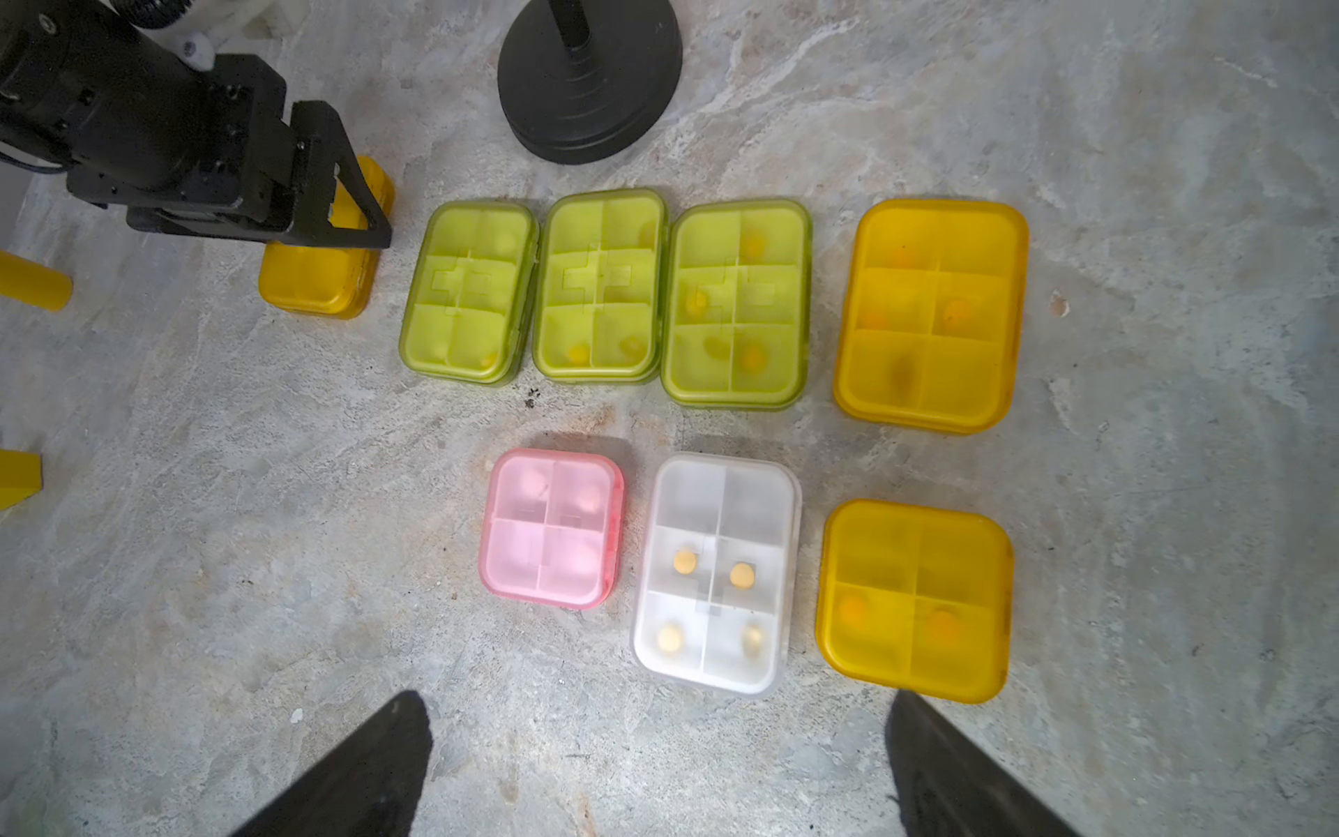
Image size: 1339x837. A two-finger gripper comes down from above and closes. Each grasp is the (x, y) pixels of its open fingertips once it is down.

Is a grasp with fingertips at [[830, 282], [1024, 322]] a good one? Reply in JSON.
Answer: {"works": true}

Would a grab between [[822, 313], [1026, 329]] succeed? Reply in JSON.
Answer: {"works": true}

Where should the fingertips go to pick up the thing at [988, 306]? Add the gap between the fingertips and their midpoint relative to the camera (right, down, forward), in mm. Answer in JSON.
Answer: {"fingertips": [[822, 324], [1026, 324]], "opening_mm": 89, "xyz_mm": [131, -54, 226]}

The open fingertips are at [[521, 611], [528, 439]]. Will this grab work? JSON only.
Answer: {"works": true}

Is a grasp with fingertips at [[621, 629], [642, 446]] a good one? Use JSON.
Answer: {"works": false, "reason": "slips"}

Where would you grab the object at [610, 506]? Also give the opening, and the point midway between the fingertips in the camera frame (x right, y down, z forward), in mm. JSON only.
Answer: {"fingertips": [[546, 619], [567, 437]], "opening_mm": 90, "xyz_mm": [-49, 41, 251]}

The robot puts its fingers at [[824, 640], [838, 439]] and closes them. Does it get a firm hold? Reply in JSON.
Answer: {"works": false, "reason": "finger_hits_object"}

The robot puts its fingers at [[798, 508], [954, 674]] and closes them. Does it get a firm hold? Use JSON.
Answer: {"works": false, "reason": "finger_hits_object"}

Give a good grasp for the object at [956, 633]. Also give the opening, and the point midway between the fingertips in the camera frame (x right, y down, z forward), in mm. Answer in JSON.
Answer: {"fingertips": [[911, 704], [914, 492]], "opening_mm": 85, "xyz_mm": [118, 63, 209]}

